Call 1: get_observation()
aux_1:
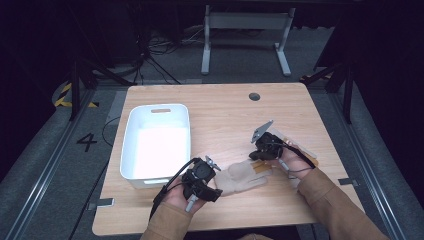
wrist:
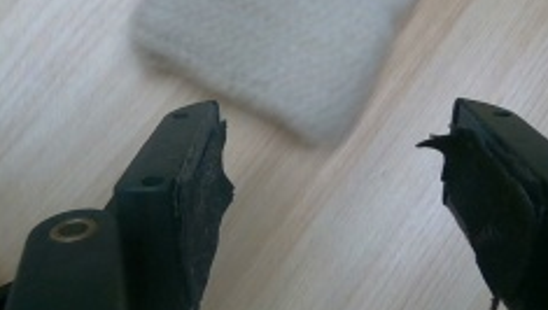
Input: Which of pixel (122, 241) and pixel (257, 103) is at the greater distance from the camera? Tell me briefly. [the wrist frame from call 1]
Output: pixel (257, 103)
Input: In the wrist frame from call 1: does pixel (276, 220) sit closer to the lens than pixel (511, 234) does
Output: no
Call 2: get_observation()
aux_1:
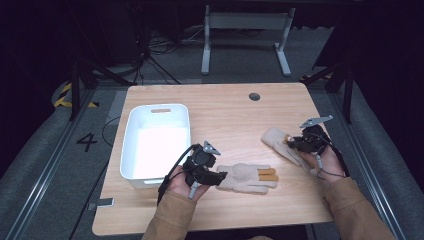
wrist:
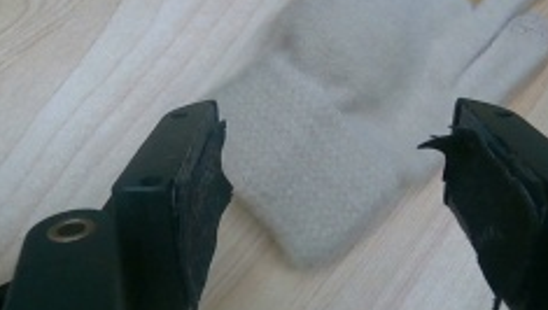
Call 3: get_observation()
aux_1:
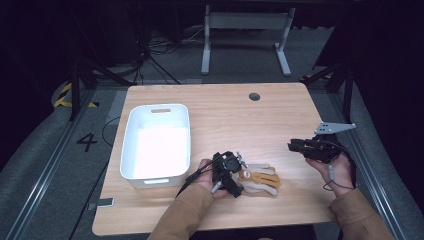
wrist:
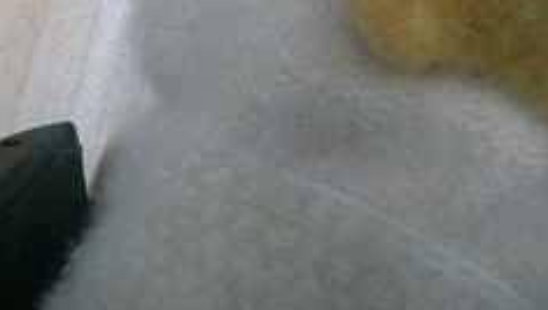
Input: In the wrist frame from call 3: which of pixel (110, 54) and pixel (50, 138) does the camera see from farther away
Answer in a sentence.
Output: The more distant is pixel (110, 54).
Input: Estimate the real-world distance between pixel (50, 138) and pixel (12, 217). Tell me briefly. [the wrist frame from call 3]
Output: Around 1.4 centimeters, point to point.
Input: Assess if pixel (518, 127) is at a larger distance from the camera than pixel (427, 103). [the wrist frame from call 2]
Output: no
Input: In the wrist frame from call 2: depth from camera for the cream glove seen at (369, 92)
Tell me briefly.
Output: 19.4 centimeters.
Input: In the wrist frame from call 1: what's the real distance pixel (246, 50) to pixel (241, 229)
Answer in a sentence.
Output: It's about 5.7 centimeters.
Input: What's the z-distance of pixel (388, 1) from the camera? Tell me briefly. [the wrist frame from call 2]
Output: Estimated at 19.8 centimeters.
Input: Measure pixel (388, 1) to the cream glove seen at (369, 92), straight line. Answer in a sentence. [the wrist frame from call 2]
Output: My estimate is 3.8 centimeters.
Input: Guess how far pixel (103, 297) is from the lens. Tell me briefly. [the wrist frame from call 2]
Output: About 6.1 centimeters from the camera.
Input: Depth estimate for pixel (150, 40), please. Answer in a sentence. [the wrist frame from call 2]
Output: I'd say 21.1 centimeters.
